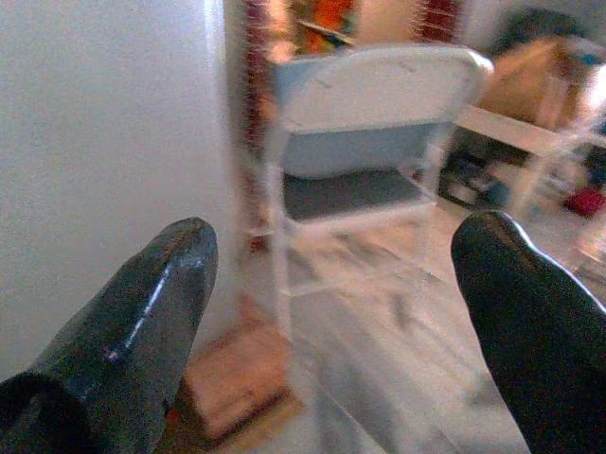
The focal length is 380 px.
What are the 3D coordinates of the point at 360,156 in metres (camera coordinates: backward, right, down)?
(-0.906, 0.134, -0.163)

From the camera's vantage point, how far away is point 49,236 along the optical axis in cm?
43.9

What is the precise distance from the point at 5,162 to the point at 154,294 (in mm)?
419

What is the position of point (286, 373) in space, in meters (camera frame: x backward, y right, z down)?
(-0.829, -0.038, 0.320)

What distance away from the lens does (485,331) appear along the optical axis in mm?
87

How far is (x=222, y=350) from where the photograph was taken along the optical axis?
2.569 feet

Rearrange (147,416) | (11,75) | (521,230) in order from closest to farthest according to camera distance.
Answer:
1. (147,416)
2. (521,230)
3. (11,75)

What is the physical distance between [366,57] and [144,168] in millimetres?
384

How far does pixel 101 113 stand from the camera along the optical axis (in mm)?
424

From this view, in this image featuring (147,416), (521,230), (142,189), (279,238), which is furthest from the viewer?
(279,238)

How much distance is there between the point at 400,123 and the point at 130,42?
1.833 feet

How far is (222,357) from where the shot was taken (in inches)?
30.35

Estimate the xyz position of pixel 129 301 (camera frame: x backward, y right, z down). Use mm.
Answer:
(-64, -29, 13)

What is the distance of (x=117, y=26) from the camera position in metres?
0.40

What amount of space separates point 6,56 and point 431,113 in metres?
0.72

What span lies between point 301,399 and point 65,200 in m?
0.68

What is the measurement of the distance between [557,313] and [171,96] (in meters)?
0.49

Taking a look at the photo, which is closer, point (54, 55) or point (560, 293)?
point (560, 293)

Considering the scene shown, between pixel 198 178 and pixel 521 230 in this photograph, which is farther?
pixel 198 178

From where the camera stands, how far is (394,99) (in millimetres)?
731

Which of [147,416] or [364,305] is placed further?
[364,305]

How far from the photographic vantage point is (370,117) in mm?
756

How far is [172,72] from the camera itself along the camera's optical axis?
0.47 meters
